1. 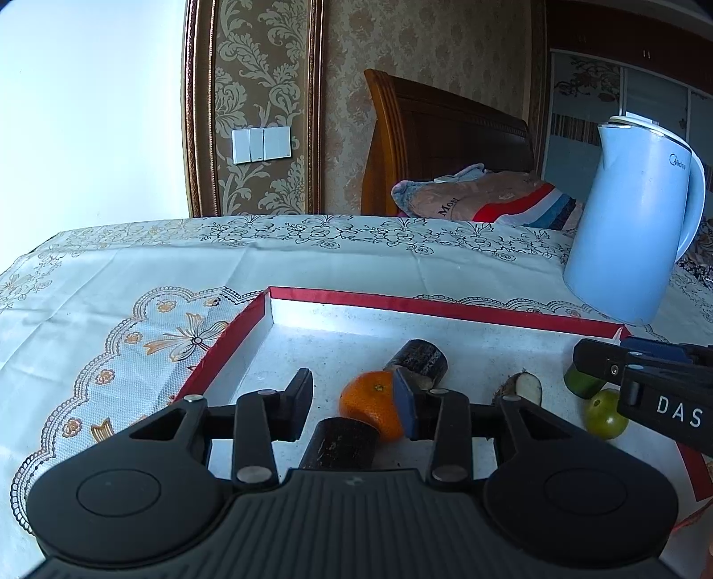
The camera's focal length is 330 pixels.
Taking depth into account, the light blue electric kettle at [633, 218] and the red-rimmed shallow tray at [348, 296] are 0.324 m apart.
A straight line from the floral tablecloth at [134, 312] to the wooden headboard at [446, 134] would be 1.380 m long.
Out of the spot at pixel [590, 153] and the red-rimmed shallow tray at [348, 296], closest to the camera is the red-rimmed shallow tray at [348, 296].
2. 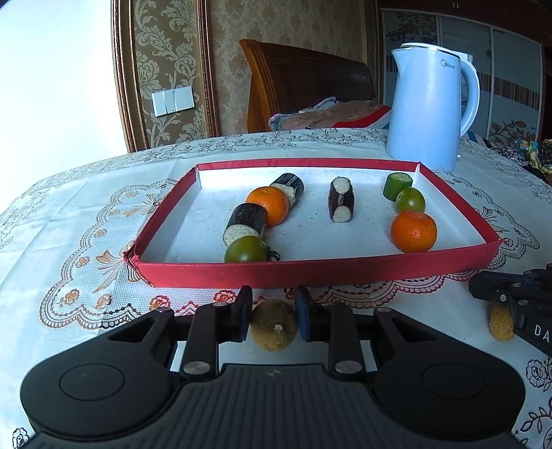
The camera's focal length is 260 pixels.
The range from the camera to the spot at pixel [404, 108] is 0.383 m.
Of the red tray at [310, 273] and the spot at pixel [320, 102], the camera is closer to the red tray at [310, 273].
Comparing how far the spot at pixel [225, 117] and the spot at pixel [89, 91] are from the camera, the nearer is the spot at pixel [89, 91].
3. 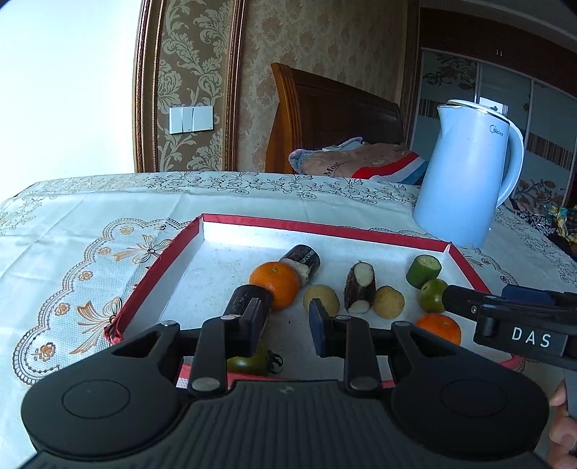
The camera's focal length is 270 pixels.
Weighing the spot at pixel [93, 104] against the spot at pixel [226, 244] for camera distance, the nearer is the spot at pixel [226, 244].
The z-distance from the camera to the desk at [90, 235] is 0.300 m.
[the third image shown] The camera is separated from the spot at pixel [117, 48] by 0.530 m.
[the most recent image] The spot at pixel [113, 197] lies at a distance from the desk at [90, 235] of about 0.142 m.
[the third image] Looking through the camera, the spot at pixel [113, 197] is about 0.414 m away.
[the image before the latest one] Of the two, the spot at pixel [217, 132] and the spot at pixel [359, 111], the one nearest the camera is the spot at pixel [217, 132].
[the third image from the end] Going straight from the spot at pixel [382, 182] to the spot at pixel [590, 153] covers 2.941 m.
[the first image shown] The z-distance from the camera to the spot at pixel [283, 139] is 0.830 m.
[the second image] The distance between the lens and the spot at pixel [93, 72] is 0.562 m.
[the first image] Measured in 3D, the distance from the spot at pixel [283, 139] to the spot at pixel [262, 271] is 0.629 m.
